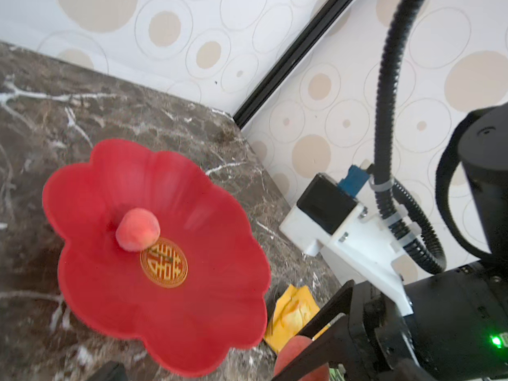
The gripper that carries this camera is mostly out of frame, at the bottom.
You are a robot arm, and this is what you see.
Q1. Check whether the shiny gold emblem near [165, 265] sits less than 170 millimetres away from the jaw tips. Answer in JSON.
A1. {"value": false}

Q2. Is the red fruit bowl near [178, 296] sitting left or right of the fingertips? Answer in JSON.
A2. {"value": "left"}

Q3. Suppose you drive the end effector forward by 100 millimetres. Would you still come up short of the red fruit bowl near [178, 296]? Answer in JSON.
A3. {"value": true}

